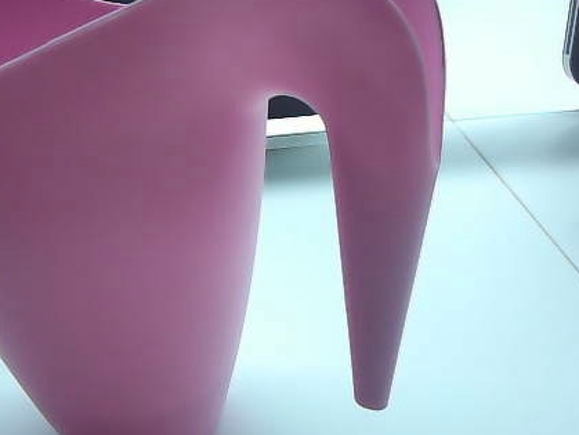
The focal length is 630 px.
### How far do you reckon the point at x=455, y=282 is from the watering can located at x=136, y=203?
approx. 260 mm

### Give me the direct distance from the point at x=308, y=298 to the point at x=326, y=189.
approx. 150 mm

### The watering can located at x=136, y=203 is how far from the camera?
approx. 183 mm

### Need depth of the point at x=543, y=319 from the camera.
approx. 357 mm

